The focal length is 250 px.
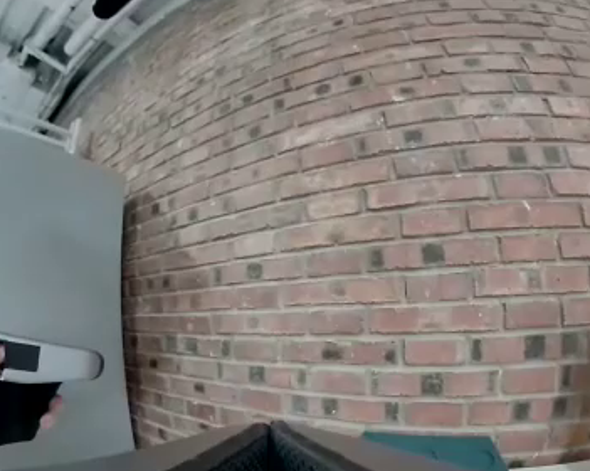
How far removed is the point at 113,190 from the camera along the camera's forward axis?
0.70 metres

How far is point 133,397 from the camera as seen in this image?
0.65 m

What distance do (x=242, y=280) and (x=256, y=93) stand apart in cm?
52.8

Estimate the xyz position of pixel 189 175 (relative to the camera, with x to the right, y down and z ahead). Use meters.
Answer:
(-0.309, -0.187, 0.730)

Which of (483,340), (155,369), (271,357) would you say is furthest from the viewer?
(155,369)

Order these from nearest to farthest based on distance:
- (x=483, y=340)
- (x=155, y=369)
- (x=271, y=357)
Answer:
(x=483, y=340)
(x=271, y=357)
(x=155, y=369)

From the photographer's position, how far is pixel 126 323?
718 millimetres

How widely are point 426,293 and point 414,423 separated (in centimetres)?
25.3

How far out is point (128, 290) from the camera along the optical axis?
0.74 meters

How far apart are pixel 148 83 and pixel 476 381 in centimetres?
147.2

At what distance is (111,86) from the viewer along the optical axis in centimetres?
116.8

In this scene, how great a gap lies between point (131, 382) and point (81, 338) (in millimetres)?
282

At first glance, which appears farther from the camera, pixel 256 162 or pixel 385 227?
pixel 256 162

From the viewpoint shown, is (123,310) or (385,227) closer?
(385,227)

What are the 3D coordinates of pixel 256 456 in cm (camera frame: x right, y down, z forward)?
(-1.4, 8.5, 7.4)

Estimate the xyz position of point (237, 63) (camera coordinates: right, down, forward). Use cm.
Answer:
(-16.9, -56.6, 77.4)

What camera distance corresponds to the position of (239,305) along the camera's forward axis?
0.57m

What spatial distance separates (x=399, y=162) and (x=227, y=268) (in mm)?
453

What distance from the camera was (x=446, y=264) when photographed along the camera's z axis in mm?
446

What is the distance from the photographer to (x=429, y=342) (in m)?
0.42

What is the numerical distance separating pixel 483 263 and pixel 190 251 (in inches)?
26.74

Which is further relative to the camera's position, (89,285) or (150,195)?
(150,195)

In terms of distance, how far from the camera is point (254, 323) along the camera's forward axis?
548mm
